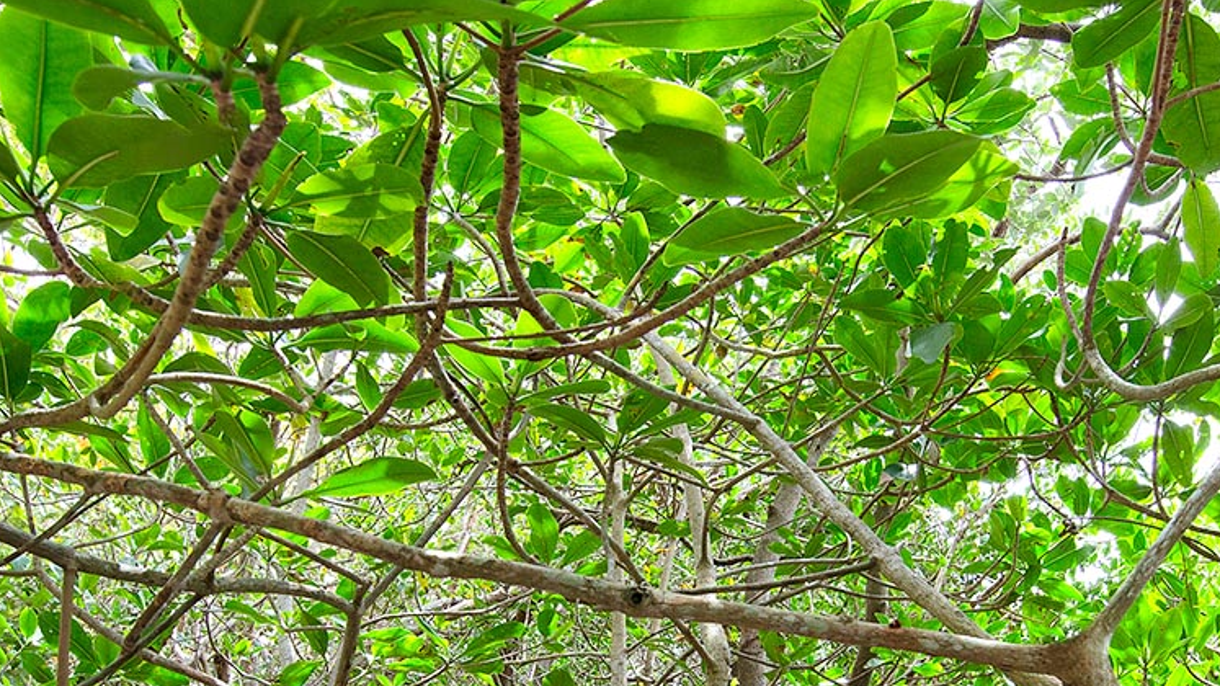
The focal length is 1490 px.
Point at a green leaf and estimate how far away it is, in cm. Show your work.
Location: (691, 13)
Opposite edges: (564, 23), (815, 10)
Size in pixels = √((815 - 564)² + (23 - 10)²) = 251 px
True size ≈ 12.0 cm
Depth = focal length × true size / size in pixels = 1490 × 12.0 / 251 = 71.2 cm
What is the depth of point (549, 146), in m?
0.848
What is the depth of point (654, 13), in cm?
70.4
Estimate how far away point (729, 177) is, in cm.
78.8
